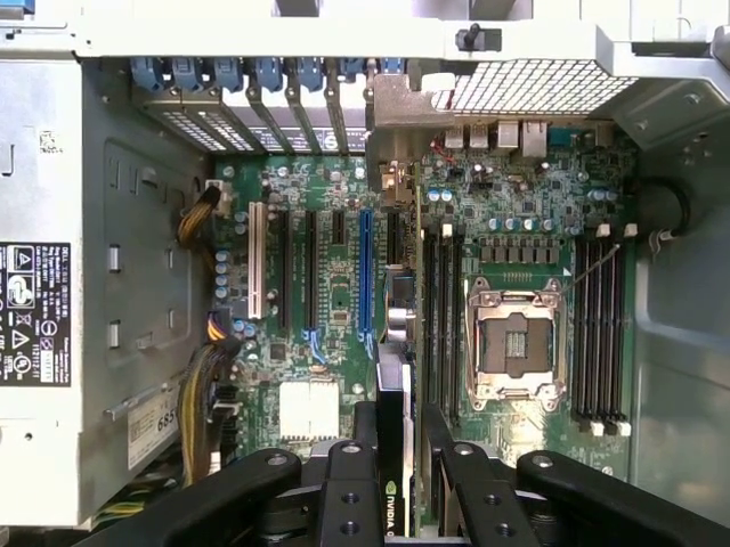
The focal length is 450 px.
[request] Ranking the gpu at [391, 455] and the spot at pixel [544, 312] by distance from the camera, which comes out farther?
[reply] The spot at pixel [544, 312].
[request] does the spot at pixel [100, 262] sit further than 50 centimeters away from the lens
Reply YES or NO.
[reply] NO.
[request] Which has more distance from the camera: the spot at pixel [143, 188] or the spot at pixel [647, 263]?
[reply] The spot at pixel [647, 263].
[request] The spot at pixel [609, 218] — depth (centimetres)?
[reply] Approx. 33.9 centimeters.
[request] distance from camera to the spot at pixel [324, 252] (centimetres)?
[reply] Approx. 34.2 centimeters.
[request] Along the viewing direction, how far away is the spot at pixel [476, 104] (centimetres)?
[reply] Approx. 28.5 centimeters.
